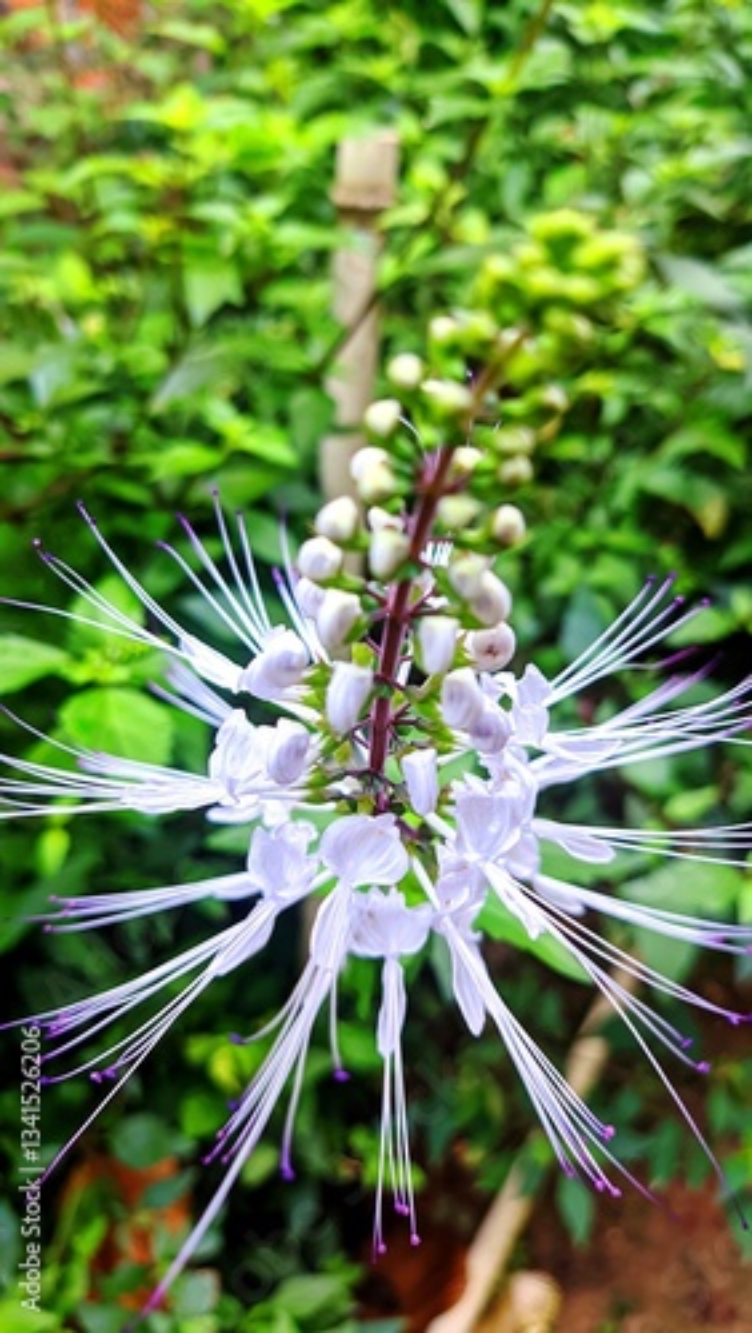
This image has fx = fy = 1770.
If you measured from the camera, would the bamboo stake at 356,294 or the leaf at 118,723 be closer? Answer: The leaf sits closer.
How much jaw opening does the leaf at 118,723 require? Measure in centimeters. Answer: Somewhere near 2.0 cm.
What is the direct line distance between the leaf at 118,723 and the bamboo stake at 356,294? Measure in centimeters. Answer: I'd say 24.4 cm.
